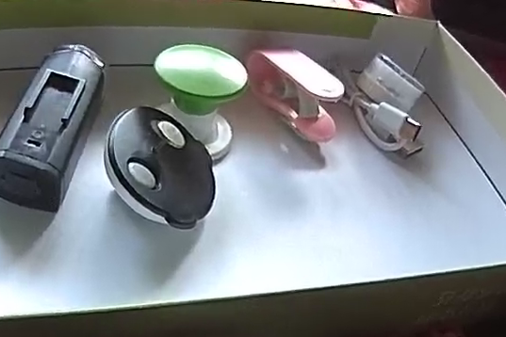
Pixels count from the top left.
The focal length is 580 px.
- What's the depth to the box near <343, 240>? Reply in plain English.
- From the look of it, the box near <343, 240> is 0.197 meters from the camera.
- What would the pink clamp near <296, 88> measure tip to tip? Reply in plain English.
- The estimate for the length of the pink clamp near <296, 88> is 0.044 meters.
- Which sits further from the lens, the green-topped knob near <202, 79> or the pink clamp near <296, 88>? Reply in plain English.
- Between the pink clamp near <296, 88> and the green-topped knob near <202, 79>, the object deeper in the scene is the pink clamp.
